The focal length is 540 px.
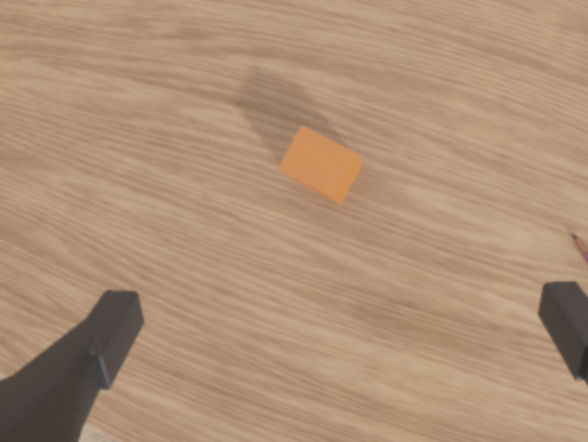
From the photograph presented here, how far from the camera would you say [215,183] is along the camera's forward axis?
34.4 centimetres

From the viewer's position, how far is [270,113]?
0.340 meters

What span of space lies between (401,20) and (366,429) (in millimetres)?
258

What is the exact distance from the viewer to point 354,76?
0.331 m

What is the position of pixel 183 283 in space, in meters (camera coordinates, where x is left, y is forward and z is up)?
(0.072, 0.343, -0.040)

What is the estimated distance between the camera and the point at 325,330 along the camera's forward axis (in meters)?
0.321

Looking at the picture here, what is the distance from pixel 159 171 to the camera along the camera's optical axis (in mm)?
353

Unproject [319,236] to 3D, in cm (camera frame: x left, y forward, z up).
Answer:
(-1.5, 32.7, -1.0)

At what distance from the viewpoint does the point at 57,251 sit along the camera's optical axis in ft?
1.201

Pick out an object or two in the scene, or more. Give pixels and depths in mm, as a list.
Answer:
- block (320, 164): 293 mm

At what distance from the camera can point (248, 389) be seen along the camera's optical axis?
328 millimetres

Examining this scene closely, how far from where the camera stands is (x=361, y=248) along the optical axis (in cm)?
32.1
